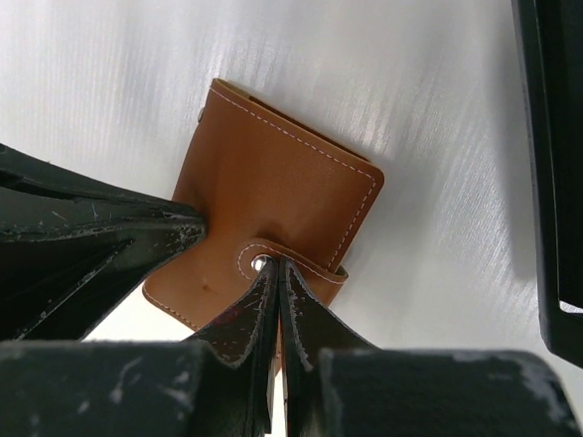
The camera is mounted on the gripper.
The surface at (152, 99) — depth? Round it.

18 cm.

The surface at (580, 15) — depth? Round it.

9 cm.

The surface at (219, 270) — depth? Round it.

17 cm.

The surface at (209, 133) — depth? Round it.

16 cm.

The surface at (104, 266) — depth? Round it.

13 cm.

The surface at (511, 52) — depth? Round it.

12 cm.

